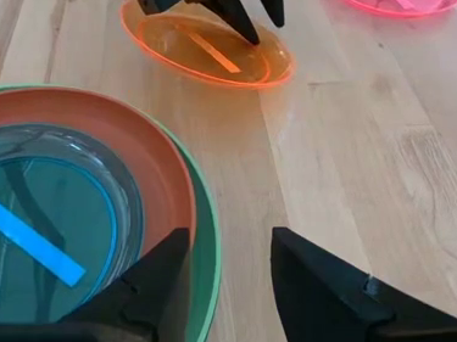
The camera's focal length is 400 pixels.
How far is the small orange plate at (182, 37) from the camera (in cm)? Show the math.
Actual size ≈ 16.4 cm
Edge pixels: (121, 15), (290, 73)
Size in pixels = √((290 - 121)² + (73 - 15)²) = 179 px
Depth = focal length × actual size / size in pixels = 400 × 16.4 / 179 = 36.6 cm
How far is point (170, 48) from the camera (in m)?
0.368
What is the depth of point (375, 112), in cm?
33.6
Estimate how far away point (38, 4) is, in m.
0.429
